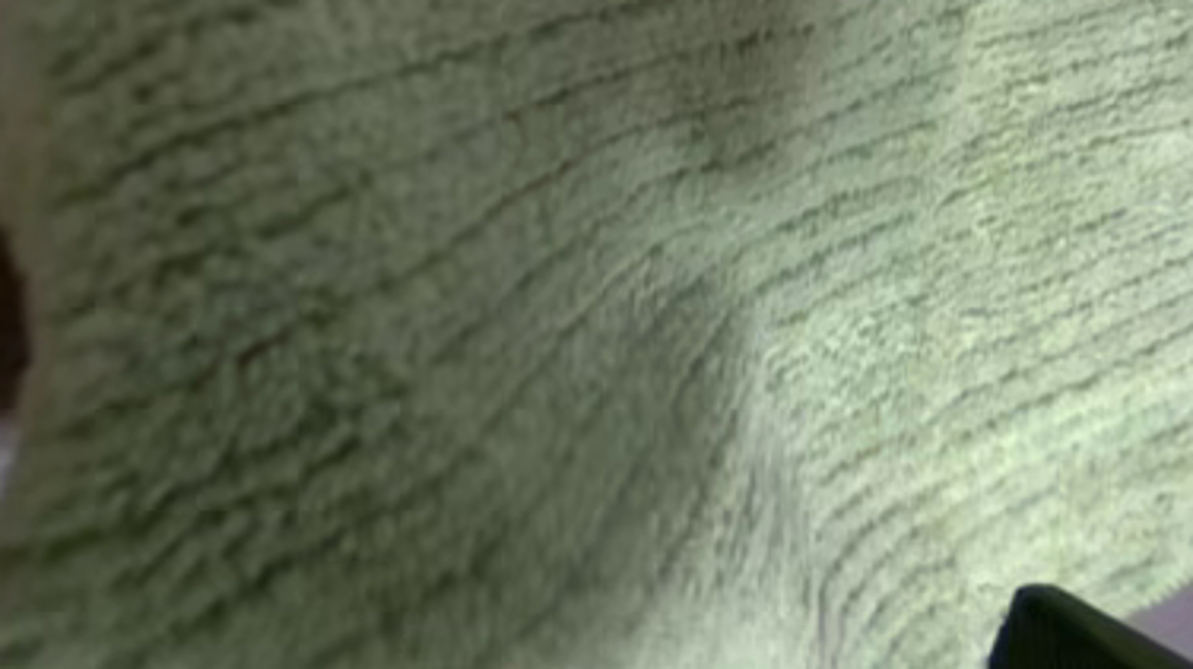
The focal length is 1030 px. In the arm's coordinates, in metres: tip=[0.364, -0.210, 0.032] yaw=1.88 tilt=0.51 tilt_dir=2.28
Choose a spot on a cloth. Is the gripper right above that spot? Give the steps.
Cloth: at (715, 128)
Spot straight below the gripper: (351, 456)
Gap right in the image ≈ 0.048 m
Gap up in the image ≈ 0.040 m
Image right, in the arm's axes = (cos(yaw), sin(yaw)) = (cos(1.88), sin(1.88)) = (-0.304, 0.953)
Image up, in the arm's axes = (-sin(yaw), cos(yaw)) = (-0.953, -0.304)
Move = gap right × image right + gap up × image up = 0.048 × (-0.304, 0.953) + 0.040 × (-0.953, -0.304) = (-0.053, 0.034) m
Goal = tip + move = (0.364, -0.210) + (-0.053, 0.034) = (0.311, -0.176) m
Length of the move = √((-0.053)² + 0.034²) = 0.063 m
Lined up (within 0.02 m)? 0.063 ≥ 0.02, so no
